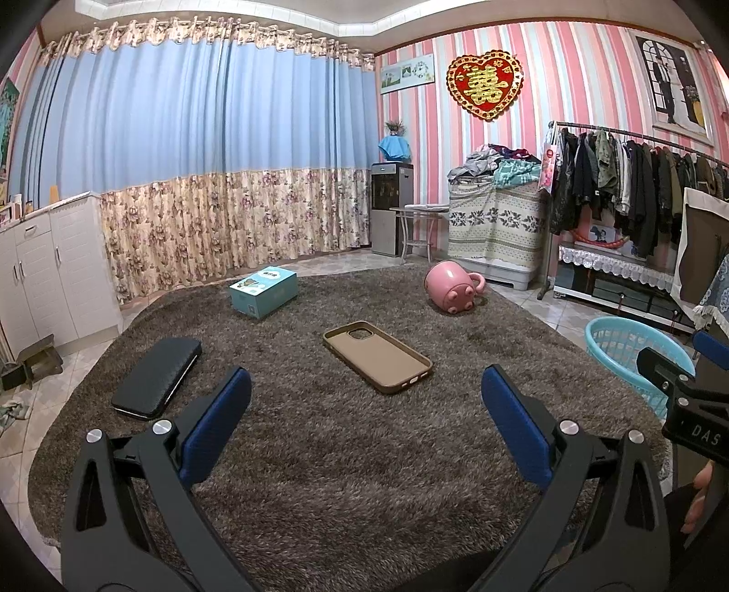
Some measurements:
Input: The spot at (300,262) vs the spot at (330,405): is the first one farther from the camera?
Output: yep
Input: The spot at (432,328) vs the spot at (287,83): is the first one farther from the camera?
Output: nope
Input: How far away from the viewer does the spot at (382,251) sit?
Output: 3.14 m
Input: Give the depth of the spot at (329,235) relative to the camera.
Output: 3.03 m
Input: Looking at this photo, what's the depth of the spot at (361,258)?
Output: 2.95 m
